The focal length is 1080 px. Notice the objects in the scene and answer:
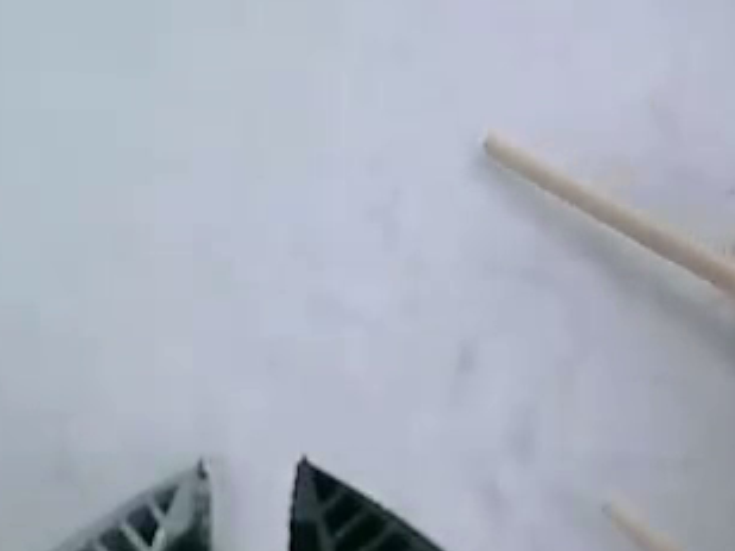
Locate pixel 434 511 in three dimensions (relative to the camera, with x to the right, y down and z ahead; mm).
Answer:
(12, 42, 193)

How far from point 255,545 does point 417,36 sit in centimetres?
11.9

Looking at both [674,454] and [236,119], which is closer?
[674,454]

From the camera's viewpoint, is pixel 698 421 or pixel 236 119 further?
pixel 236 119

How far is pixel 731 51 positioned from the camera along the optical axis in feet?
0.76

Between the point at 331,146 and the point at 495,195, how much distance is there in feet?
0.12

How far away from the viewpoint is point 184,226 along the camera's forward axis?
23.2 cm

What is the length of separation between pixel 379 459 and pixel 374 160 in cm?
6.7

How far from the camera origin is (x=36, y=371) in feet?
0.72

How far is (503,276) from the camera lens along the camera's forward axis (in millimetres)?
215

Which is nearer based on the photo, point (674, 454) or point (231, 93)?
point (674, 454)

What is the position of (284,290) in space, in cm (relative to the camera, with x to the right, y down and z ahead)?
(-1.7, 0.3, 21.9)

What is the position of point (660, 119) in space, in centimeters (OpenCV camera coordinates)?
(5.8, -3.1, 22.6)

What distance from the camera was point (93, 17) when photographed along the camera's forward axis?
0.27 m

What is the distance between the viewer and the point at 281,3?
0.847ft

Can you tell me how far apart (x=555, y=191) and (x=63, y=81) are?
121mm

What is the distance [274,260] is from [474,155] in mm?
47

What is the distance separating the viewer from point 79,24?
0.875 ft

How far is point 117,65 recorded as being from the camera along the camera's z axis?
258 mm

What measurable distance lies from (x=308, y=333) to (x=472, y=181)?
0.05m

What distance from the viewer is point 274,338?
8.44 inches
